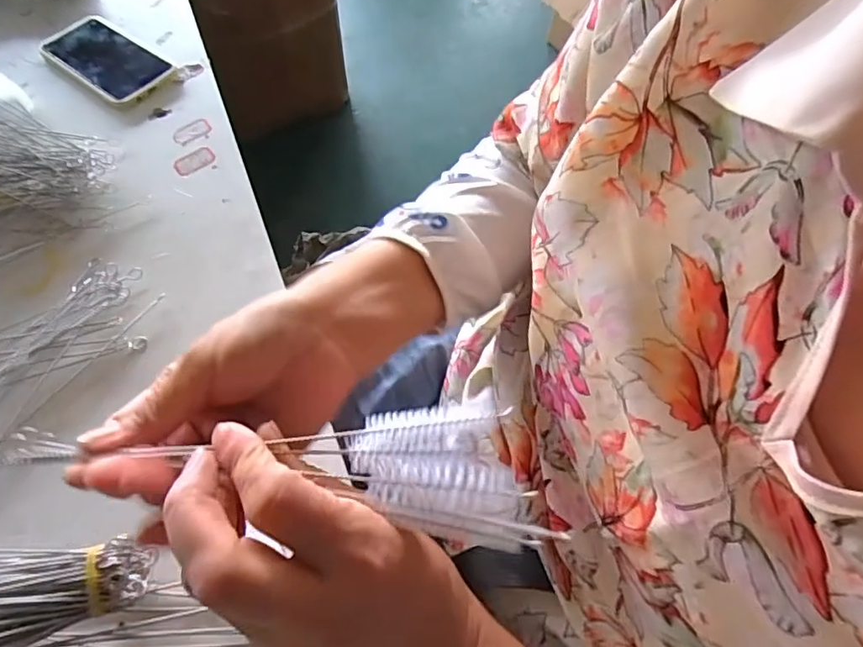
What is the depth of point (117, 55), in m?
0.58
